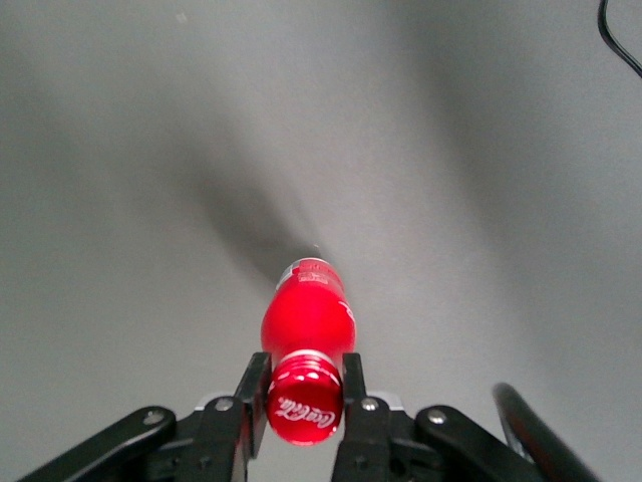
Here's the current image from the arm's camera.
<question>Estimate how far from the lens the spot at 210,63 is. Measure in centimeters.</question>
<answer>31.6 cm</answer>
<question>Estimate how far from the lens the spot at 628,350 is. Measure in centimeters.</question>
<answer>38.8 cm</answer>
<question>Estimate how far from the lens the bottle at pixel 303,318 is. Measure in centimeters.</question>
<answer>17.4 cm</answer>
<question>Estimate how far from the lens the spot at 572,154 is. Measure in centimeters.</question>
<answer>34.9 cm</answer>
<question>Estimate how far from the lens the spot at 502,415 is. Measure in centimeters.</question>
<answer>27.9 cm</answer>
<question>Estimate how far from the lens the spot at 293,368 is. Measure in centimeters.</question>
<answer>13.4 cm</answer>
